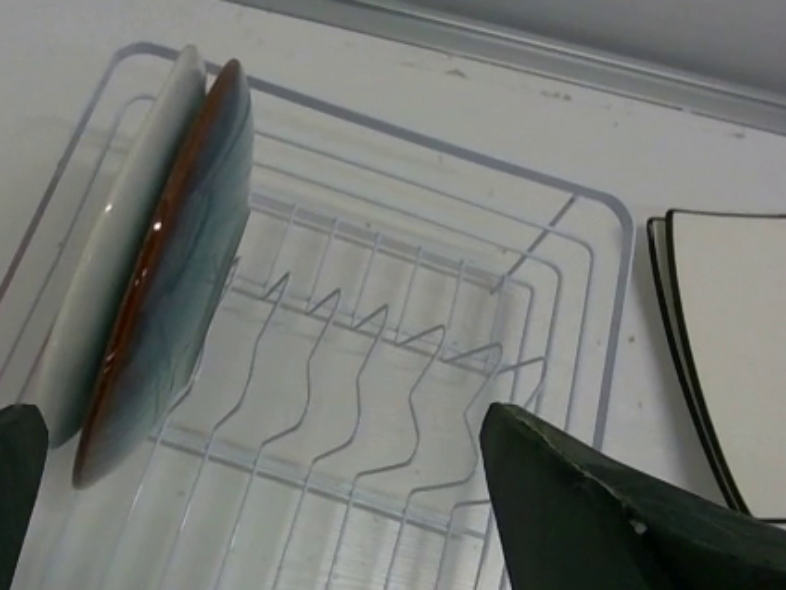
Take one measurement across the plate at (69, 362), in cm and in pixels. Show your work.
Actual span ≈ 1.7 cm
Edge pixels: (89, 234), (138, 252)
Apparent span = sqrt((138 - 89)^2 + (252 - 234)^2) = 52 px
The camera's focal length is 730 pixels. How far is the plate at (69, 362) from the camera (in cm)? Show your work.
Distance from the camera = focal length * actual span / apparent span = 730 * 1.7 / 52 = 23.9 cm
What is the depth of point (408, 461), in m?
0.451
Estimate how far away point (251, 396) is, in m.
0.456
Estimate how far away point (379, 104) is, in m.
0.542
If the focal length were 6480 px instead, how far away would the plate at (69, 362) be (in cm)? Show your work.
Distance from the camera = focal length * actual span / apparent span = 6480 * 1.7 / 52 = 211.8 cm
